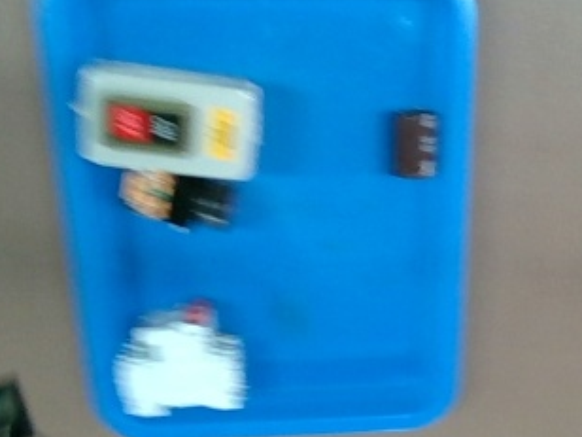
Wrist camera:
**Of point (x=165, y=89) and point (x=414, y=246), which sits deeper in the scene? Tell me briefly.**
Point (x=414, y=246), by depth.

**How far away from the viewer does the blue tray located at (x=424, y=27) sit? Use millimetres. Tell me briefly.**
Depth: 481 millimeters.

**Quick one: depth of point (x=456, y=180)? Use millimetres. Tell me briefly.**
The camera is 481 millimeters from point (x=456, y=180).

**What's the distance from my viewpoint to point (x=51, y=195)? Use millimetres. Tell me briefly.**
Depth: 520 millimeters.

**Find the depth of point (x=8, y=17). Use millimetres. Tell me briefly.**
487 millimeters.

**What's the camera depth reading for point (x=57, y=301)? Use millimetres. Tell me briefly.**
Roughly 542 millimeters from the viewpoint.

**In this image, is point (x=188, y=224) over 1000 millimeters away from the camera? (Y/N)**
N

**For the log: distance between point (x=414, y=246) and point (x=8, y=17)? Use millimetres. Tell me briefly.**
roughly 302 millimeters

